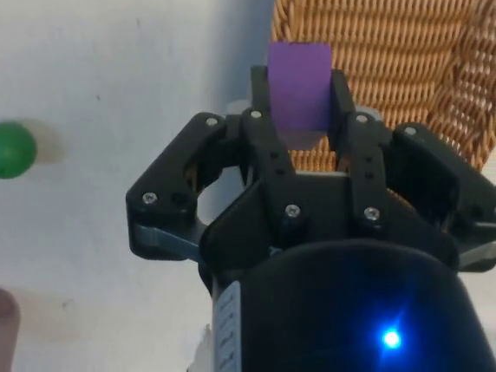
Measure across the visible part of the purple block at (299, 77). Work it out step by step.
True span ≈ 3.8 cm
Edge pixels: (299, 43), (299, 133)
Span in pixels = 133 - 43 = 90 px
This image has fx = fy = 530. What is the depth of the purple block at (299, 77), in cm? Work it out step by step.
Distance from the camera = focal length · true span / span in pixels = 530 · 3.8 / 90 = 22.4 cm
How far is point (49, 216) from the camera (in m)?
0.479
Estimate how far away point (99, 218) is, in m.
0.487
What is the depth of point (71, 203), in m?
0.472
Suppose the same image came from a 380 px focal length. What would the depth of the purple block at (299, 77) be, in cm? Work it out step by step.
Distance from the camera = focal length · true span / span in pixels = 380 · 3.8 / 90 = 16.0 cm
